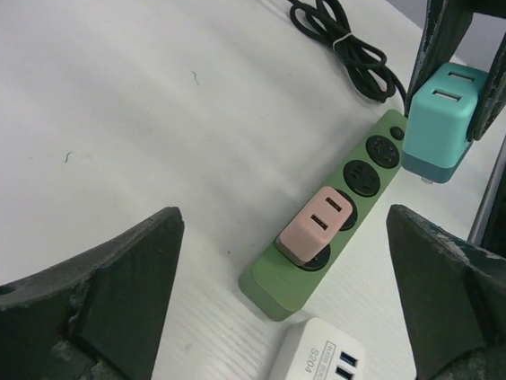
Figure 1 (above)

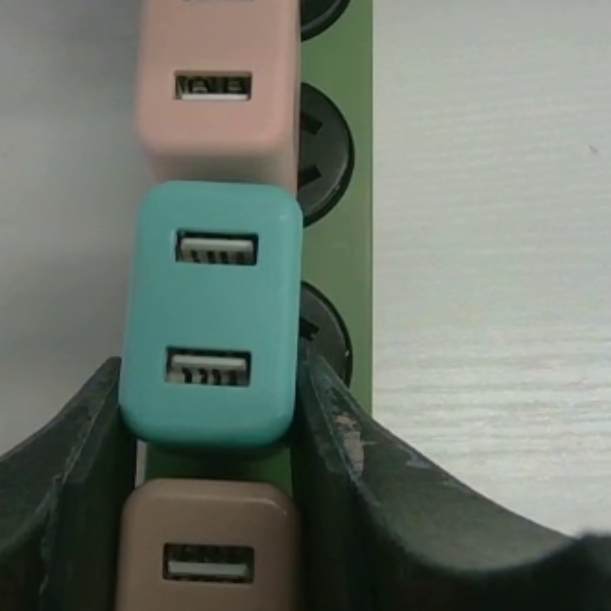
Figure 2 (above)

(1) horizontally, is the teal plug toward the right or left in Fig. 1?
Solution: Right
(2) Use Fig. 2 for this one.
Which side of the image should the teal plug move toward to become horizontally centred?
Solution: Right
